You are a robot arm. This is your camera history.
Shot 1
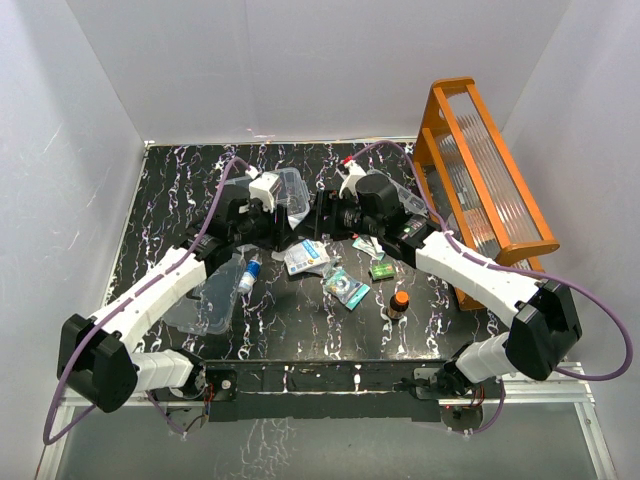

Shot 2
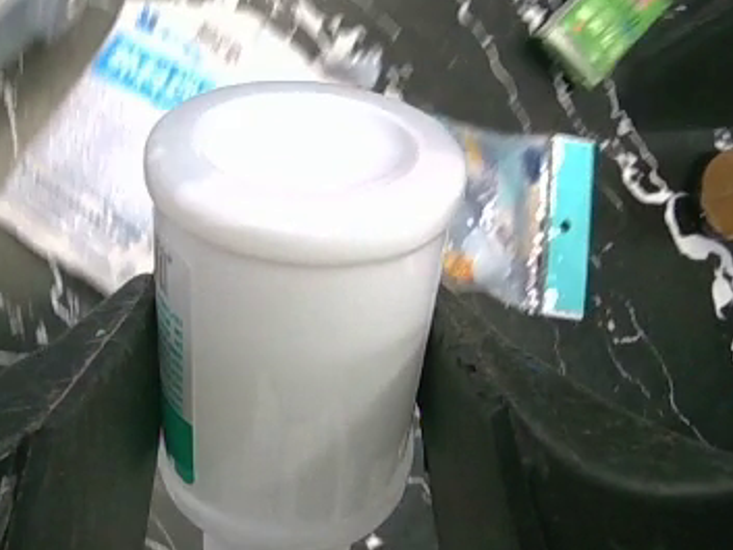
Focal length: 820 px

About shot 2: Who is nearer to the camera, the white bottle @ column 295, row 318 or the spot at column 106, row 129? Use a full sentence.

Comparing the white bottle @ column 295, row 318 with the spot at column 106, row 129, the nearer to the camera is the white bottle @ column 295, row 318.

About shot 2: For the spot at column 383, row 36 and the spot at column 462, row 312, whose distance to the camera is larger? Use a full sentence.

Of the spot at column 383, row 36 and the spot at column 462, row 312, the one sitting further away is the spot at column 383, row 36.

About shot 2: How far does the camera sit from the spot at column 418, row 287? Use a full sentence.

The spot at column 418, row 287 lies at roughly 114 mm from the camera.

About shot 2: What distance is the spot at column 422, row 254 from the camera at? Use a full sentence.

The photo places the spot at column 422, row 254 at a depth of 111 mm.

